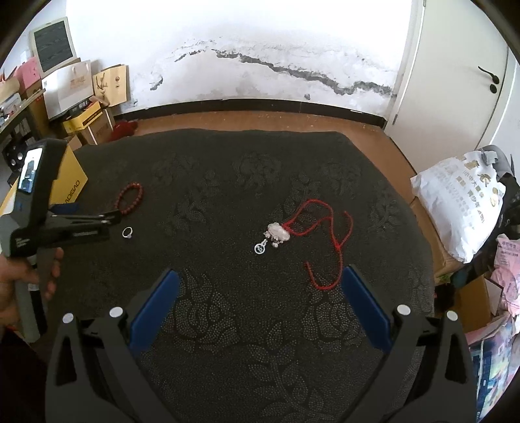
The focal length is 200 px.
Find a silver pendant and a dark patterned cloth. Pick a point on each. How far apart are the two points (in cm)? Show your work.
Silver pendant: pixel (275, 232), depth ~ 26.5 cm
Dark patterned cloth: pixel (250, 342), depth ~ 18.4 cm
Gap across the image ~ 11.9 cm
Depth gap = 26.5 - 18.4 = 8.1 cm
Total distance = sqrt(gap across the image**2 + depth gap**2) = sqrt(11.9**2 + 8.1**2) = 14.4 cm
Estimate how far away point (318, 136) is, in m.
0.43
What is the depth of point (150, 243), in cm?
25.1
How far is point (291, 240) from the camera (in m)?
0.27
